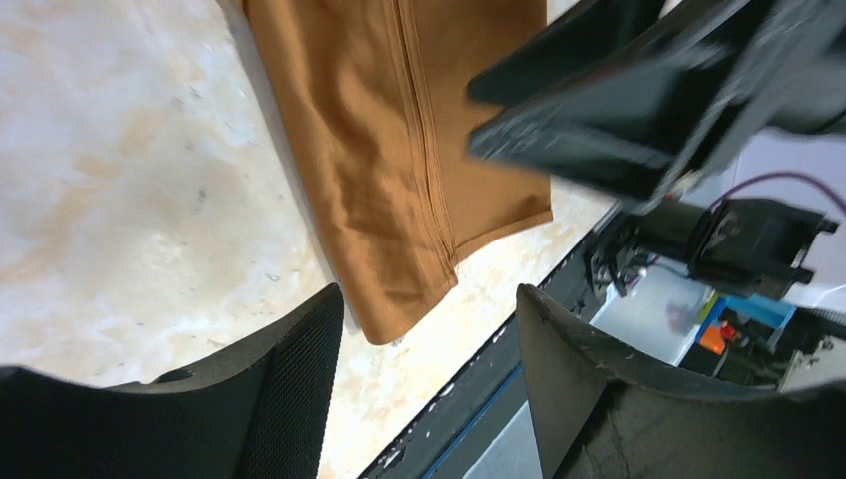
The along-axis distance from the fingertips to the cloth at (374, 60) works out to 11.0 centimetres.
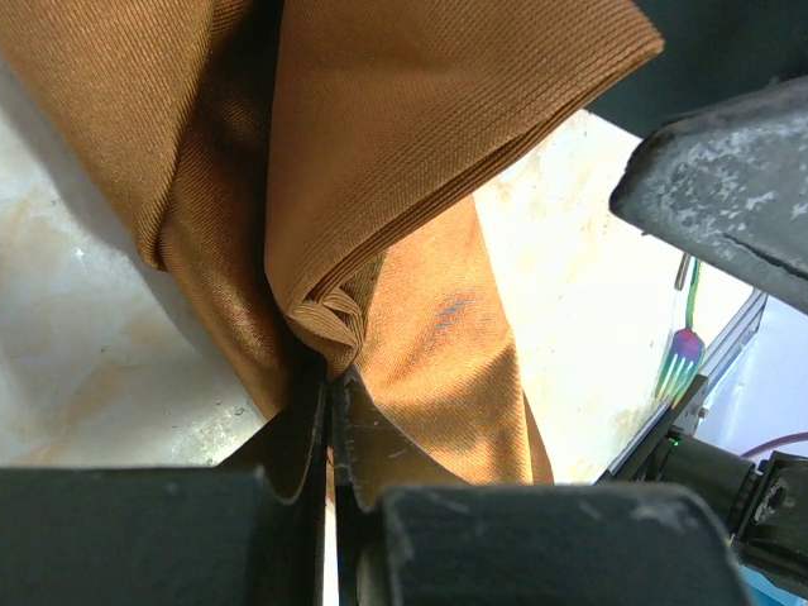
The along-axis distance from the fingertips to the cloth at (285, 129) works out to 1.1 centimetres.
